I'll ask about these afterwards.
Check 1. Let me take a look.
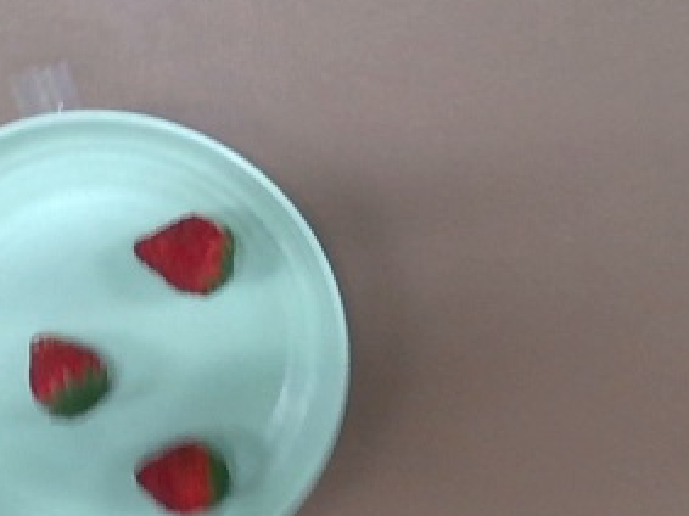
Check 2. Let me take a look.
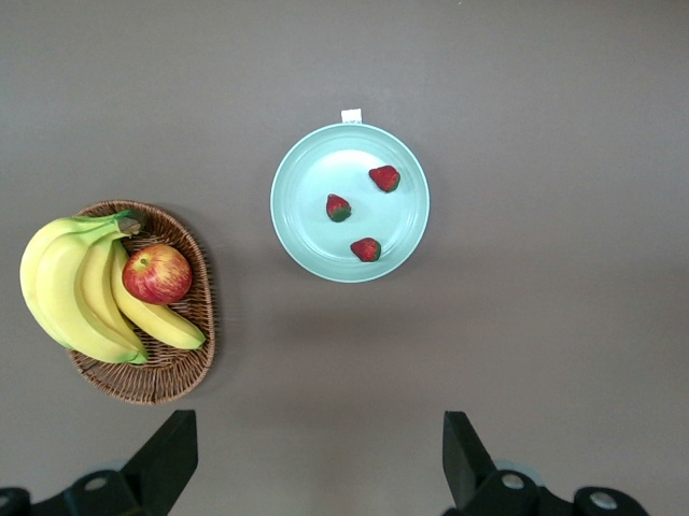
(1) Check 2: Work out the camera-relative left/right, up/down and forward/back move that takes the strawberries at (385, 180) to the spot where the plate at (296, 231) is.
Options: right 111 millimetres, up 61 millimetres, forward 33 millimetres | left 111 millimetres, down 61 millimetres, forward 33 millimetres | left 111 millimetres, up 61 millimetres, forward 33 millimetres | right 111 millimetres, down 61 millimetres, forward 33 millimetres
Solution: left 111 millimetres, down 61 millimetres, forward 33 millimetres
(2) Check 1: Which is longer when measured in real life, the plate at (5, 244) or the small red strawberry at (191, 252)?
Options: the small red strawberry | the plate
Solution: the plate
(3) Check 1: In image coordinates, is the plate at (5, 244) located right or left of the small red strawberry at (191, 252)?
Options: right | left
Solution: left
